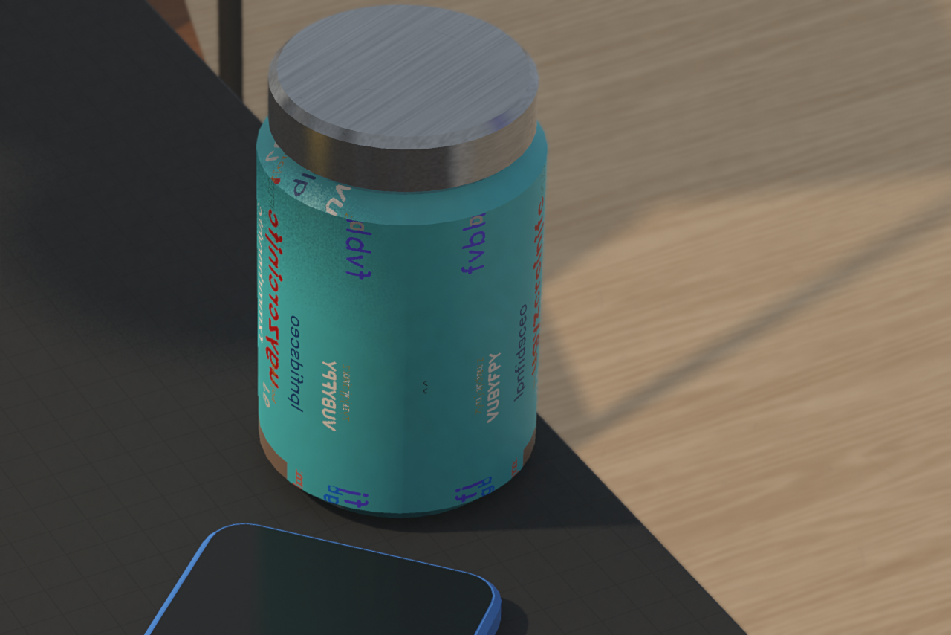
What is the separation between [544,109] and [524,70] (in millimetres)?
1403

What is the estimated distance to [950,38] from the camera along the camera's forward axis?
2.366m

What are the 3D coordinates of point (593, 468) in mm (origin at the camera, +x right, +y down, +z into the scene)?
(59, 76, 2009)

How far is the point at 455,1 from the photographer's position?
2.387 metres

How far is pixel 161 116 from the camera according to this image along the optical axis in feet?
3.498

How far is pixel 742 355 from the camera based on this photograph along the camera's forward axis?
2.093 metres

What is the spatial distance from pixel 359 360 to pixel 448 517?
0.173 feet

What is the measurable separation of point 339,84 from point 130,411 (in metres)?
0.119

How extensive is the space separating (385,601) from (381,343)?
0.058 m

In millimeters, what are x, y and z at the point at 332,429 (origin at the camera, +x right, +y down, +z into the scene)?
(-33, 25, 907)

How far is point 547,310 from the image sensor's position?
2122mm

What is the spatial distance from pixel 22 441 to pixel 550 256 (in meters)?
1.229

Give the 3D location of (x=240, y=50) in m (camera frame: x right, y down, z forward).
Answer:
(-0.100, -0.113, 1.694)

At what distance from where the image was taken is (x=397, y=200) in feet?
2.861

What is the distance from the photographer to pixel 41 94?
1.074 m

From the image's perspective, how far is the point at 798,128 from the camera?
2279 mm

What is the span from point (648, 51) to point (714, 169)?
131 millimetres

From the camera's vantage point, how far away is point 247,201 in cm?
103.3
